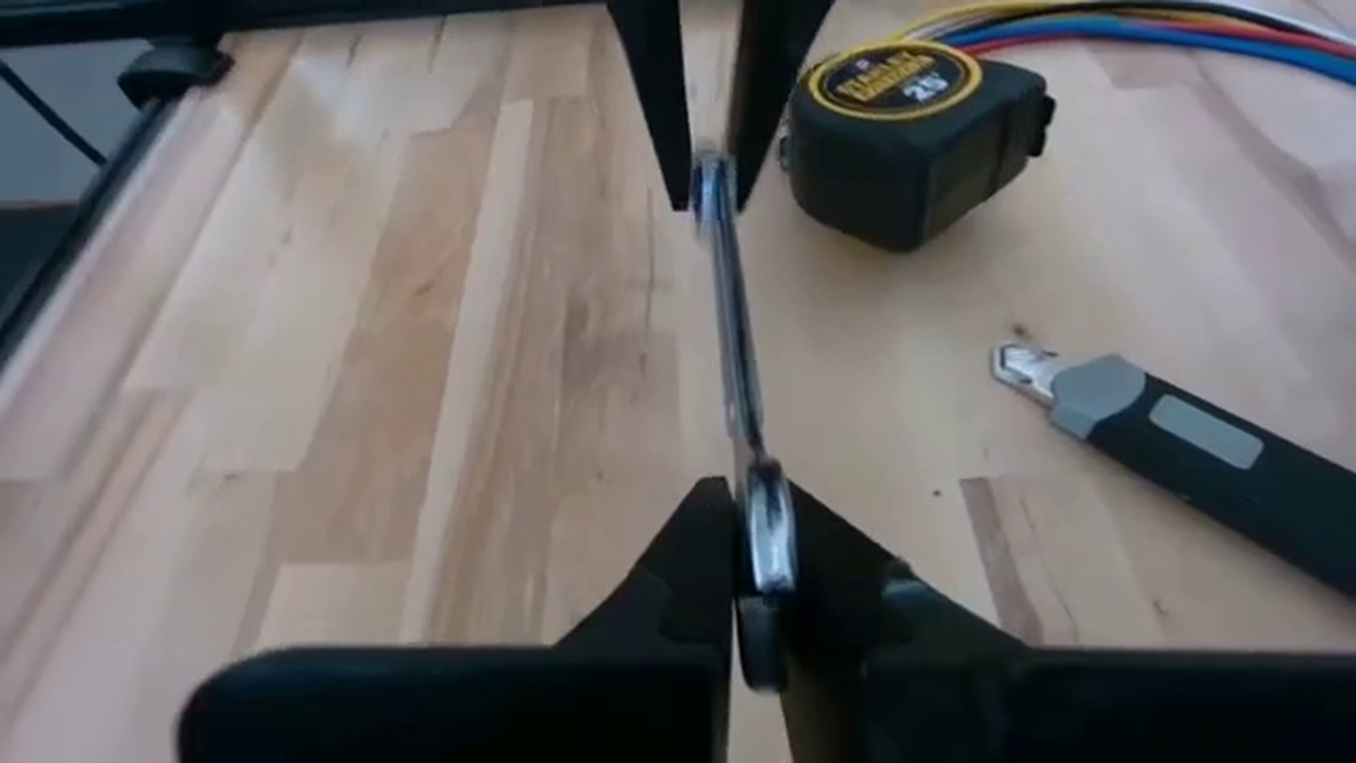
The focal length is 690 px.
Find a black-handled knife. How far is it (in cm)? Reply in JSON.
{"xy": [1274, 490], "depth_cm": 19.4}
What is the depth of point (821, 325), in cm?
26.3
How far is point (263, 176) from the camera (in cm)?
33.3
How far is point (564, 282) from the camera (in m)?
0.283
